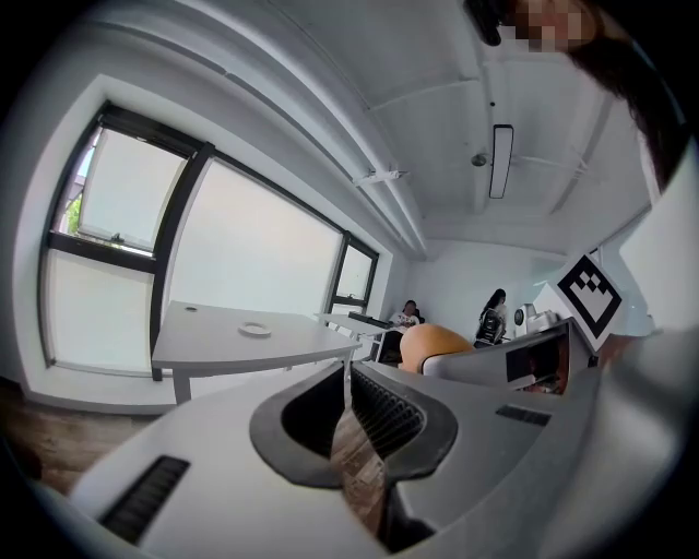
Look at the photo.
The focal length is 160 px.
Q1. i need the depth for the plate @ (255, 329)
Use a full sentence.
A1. The camera is separated from the plate @ (255, 329) by 0.68 m.

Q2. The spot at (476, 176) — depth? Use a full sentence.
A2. In this image, the depth of the spot at (476, 176) is roughly 1.87 m.

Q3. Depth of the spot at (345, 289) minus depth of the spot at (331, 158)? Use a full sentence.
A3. How much farther the spot at (345, 289) is than the spot at (331, 158) from the camera: 1.14 m.

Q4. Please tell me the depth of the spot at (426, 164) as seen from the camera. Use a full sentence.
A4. Along the camera's viewing axis, the spot at (426, 164) is 2.14 m out.

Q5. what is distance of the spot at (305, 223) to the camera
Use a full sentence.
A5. Along the camera's viewing axis, the spot at (305, 223) is 1.60 m out.

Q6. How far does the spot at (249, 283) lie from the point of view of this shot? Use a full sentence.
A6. The distance from the camera to the spot at (249, 283) is 1.26 m.

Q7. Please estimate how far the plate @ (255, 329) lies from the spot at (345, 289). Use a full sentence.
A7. Between the plate @ (255, 329) and the spot at (345, 289), the distance is 1.63 m.

